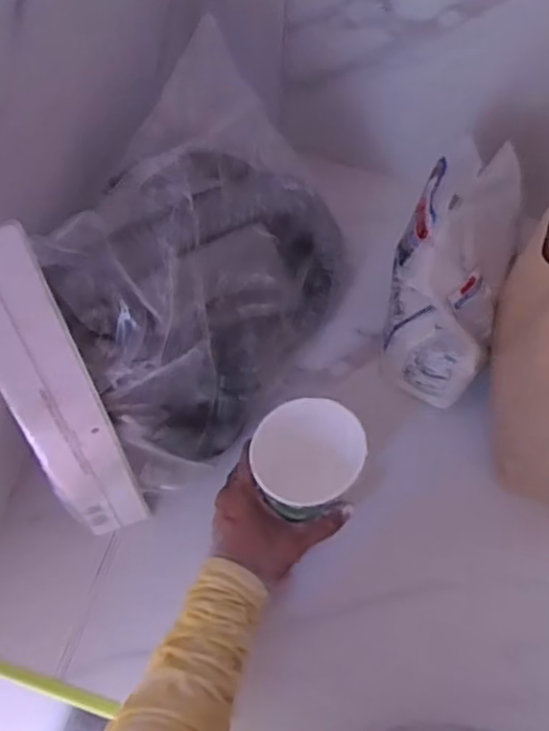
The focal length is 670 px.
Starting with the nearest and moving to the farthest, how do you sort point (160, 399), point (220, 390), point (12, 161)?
point (12, 161) < point (160, 399) < point (220, 390)

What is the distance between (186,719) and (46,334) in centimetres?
27.4

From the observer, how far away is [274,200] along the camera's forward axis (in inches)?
23.67

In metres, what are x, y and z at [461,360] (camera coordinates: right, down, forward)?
(0.167, -0.006, 0.603)

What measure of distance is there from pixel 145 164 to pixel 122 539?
34.2 centimetres

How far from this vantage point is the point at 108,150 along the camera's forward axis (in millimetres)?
567

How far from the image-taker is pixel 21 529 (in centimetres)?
61.7

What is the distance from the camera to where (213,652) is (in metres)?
0.516

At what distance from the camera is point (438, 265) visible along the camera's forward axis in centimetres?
54.9

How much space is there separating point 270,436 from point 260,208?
204 mm

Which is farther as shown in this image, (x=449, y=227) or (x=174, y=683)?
(x=449, y=227)

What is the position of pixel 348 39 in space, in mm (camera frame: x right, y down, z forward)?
(73, -319, 636)

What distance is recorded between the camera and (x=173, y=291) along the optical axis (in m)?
0.484

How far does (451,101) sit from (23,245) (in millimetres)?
460

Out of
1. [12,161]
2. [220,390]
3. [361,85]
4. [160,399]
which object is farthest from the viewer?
[361,85]

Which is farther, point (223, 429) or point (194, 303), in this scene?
point (223, 429)

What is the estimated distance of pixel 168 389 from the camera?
0.528 meters

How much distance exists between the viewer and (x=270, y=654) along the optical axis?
1.941ft

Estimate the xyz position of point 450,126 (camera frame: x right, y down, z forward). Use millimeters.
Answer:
(180, -246, 672)

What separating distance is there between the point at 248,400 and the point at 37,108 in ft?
0.983

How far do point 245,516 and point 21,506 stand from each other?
209 mm

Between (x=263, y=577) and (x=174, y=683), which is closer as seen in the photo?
(x=174, y=683)

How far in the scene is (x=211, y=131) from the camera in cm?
56.1
